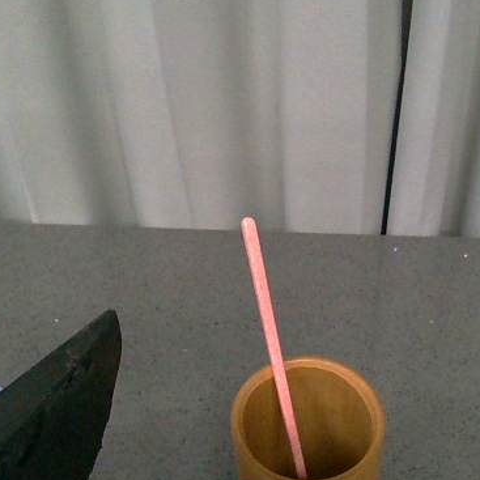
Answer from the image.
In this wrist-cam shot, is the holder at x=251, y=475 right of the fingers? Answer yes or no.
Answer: No
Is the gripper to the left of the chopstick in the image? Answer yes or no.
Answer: No
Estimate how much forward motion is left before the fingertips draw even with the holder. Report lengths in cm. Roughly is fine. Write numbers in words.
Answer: Eight centimetres
